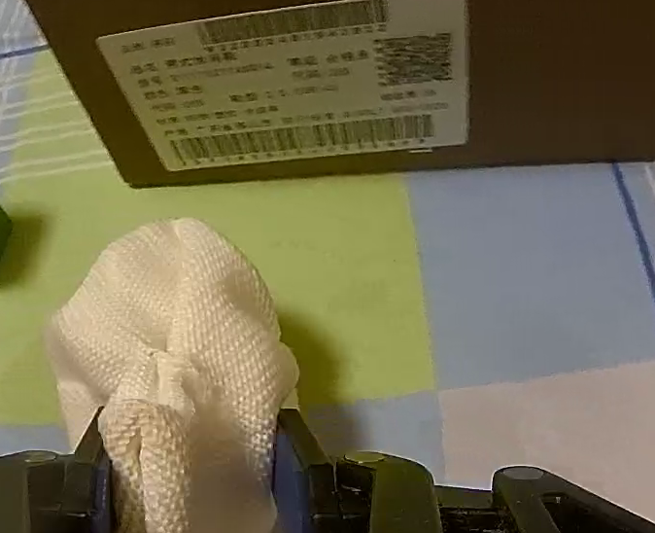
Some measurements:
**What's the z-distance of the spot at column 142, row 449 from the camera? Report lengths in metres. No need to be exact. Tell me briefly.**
The spot at column 142, row 449 sits about 0.11 metres away.

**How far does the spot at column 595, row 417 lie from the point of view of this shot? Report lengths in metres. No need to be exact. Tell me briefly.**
Roughly 0.19 metres.

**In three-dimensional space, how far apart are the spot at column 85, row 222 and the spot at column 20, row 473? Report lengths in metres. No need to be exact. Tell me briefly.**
I get 0.16 metres.

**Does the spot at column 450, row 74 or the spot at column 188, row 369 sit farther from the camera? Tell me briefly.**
the spot at column 450, row 74

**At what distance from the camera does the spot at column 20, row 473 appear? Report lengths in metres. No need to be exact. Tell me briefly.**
It's 0.08 metres away.

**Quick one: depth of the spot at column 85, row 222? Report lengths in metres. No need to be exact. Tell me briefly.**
It's roughly 0.24 metres from the lens.

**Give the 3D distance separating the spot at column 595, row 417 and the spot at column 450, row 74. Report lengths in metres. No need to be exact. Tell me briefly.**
It's about 0.10 metres.

